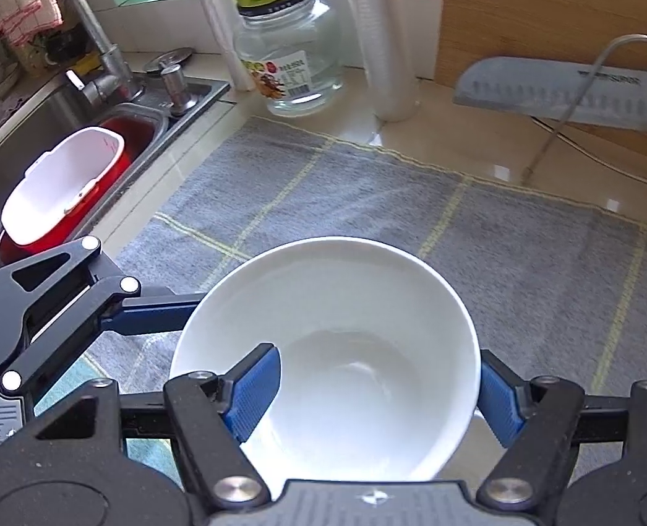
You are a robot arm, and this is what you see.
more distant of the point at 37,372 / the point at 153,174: The point at 153,174
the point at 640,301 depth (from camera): 260 millimeters
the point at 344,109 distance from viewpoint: 467 millimeters
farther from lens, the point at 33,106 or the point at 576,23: The point at 33,106
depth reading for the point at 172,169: 488 millimeters
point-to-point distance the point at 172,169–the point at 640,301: 464 millimeters
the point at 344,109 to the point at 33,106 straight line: 782 millimeters
